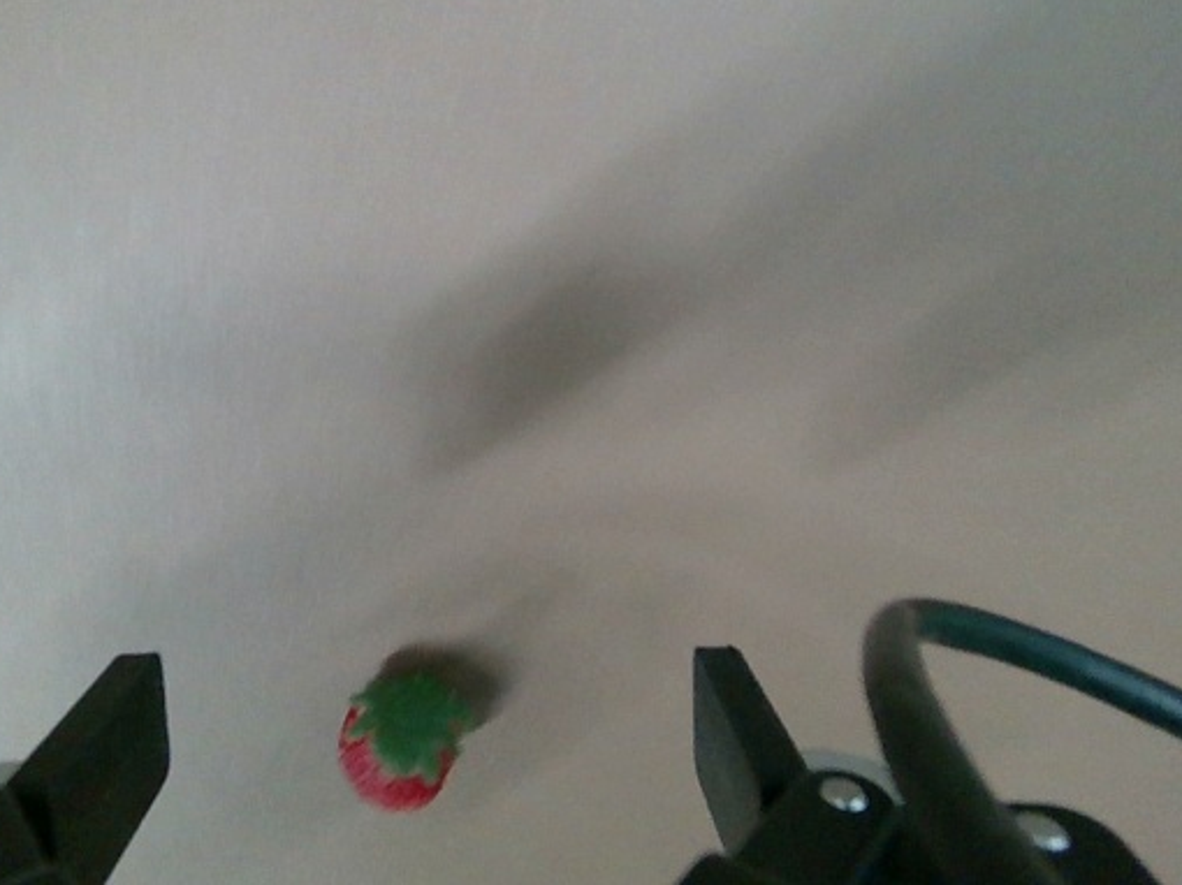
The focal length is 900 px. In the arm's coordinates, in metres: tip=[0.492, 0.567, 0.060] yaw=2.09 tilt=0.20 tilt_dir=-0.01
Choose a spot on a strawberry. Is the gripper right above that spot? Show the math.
Strawberry: at (404, 723)
Where the gripper would land: (468, 503)
Offset right in the picture ≈ -0.017 m
Offset up in the picture ≈ -0.058 m
Picture right, in the arm's axes = (cos(yaw), sin(yaw)) = (cos(2.09), sin(2.09)) = (-0.496, 0.868)
Picture up, in the arm's axes = (-sin(yaw), cos(yaw)) = (-0.868, -0.496)
Move = offset right × picture right + offset up × picture up = -0.017 × (-0.496, 0.868) + (-0.058) × (-0.868, -0.496) = (0.059, 0.014) m
Goal = tip + move = (0.492, 0.567) + (0.059, 0.014) = (0.551, 0.581) m
Length of the move = √(0.059² + 0.014²) = 0.061 m
Lined up (within 0.02 m)? 0.061 ≥ 0.02, so no
